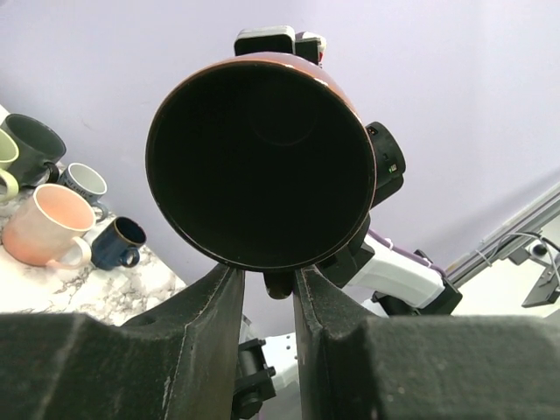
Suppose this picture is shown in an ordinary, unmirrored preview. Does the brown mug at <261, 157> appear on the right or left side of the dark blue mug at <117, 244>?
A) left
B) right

B)

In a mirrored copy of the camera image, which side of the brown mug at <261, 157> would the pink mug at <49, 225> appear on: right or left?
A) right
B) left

A)

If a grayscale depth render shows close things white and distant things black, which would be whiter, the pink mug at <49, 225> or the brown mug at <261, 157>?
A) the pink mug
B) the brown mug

B)

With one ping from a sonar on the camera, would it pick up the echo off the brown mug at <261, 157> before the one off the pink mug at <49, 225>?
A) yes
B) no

A)

